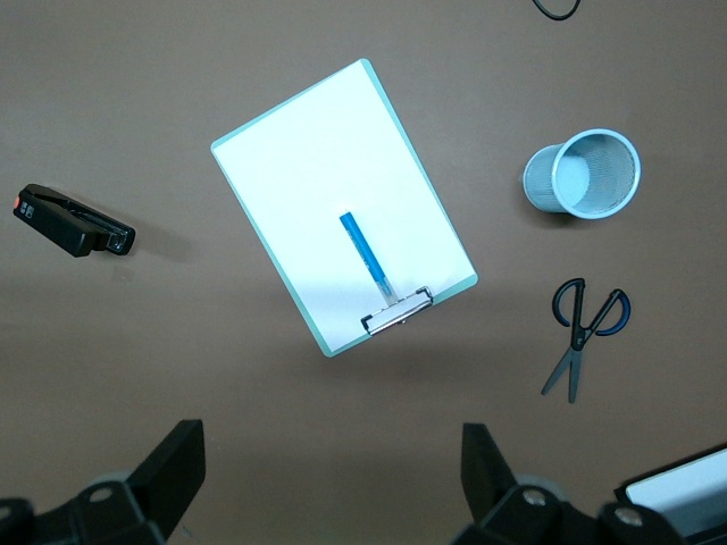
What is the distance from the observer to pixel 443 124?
53.5cm

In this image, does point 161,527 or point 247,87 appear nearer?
point 161,527

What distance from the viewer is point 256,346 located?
580 millimetres

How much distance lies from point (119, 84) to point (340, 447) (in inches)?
21.51

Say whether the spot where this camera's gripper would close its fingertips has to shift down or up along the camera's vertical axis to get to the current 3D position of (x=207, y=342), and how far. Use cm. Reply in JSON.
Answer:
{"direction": "down", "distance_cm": 3.0}

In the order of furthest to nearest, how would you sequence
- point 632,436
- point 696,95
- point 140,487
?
point 632,436 > point 696,95 > point 140,487

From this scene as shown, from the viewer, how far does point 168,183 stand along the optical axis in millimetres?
556

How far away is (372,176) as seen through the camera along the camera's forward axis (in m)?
0.54

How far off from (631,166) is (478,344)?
26.7 centimetres

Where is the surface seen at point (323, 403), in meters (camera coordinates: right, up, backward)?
(-0.057, -0.173, -0.587)

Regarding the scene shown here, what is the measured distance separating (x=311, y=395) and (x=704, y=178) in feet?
1.85

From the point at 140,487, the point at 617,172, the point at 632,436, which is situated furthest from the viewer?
the point at 632,436

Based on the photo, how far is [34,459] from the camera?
612 mm

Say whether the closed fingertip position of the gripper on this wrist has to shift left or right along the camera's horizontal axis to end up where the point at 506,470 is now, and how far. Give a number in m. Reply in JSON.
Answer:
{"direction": "right", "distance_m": 0.049}

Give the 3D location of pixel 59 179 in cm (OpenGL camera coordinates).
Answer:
(-39.4, 12.2, -55.9)

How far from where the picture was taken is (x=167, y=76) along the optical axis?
1.765ft

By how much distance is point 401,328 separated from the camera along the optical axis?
570mm

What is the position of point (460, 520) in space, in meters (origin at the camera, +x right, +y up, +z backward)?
(0.130, -0.340, -0.602)

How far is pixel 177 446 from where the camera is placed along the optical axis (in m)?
0.13

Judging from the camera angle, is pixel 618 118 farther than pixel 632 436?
No

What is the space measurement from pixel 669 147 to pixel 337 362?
19.32 inches

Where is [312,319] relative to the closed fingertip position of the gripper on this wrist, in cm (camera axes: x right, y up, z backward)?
(-5.8, 0.1, -40.8)

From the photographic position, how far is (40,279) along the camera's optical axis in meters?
0.58

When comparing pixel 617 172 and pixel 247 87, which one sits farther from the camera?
pixel 247 87

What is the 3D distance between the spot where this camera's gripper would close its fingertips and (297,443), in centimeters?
47.1

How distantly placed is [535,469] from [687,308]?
11.29 inches

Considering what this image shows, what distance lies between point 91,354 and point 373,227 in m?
0.42
